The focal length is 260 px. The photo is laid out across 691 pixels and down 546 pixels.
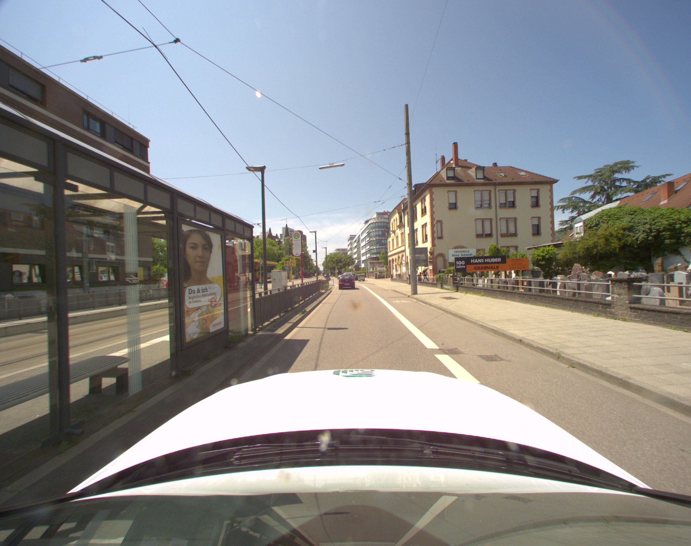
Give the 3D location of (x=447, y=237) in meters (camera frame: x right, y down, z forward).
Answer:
(11.33, -3.91, 30.05)

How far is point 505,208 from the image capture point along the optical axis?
30.3m

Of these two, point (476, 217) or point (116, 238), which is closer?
point (116, 238)

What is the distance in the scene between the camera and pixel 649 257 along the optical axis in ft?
52.7

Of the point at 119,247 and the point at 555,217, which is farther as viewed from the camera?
the point at 555,217

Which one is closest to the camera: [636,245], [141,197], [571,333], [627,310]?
[141,197]

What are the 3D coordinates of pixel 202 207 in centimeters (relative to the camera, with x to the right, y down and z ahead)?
(-247, -105, 431)

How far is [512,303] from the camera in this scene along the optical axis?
33.7 feet

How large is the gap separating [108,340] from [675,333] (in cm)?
1323

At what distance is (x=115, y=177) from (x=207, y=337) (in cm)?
254

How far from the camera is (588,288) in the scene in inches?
350

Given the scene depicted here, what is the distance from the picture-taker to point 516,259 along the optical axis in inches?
668

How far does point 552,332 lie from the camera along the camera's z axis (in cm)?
574

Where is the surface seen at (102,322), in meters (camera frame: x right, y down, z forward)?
(-10.31, 2.12, 10.76)

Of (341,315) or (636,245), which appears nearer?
(341,315)

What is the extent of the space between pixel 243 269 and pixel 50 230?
11.9 feet

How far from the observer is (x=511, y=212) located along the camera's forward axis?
1194 inches

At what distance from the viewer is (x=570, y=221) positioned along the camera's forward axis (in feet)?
213

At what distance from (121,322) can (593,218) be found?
28080mm

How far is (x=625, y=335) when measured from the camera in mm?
5109

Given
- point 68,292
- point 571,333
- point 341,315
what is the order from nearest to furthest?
1. point 68,292
2. point 571,333
3. point 341,315

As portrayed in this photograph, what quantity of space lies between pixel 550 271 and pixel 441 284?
7.56 m

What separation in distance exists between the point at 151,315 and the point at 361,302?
1029cm
